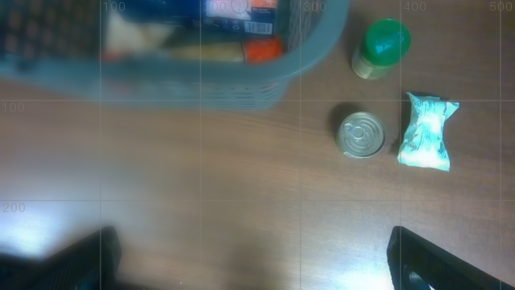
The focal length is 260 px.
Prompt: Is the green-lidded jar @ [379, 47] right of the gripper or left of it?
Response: right

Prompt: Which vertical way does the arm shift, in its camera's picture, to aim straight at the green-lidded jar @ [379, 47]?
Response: up

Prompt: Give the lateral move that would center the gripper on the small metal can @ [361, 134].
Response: 17.4 cm to the right

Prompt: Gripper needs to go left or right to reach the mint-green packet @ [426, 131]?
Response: right

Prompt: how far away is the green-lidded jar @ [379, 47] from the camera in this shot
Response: 39.1 cm

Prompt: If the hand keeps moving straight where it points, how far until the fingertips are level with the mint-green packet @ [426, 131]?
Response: 32.2 cm

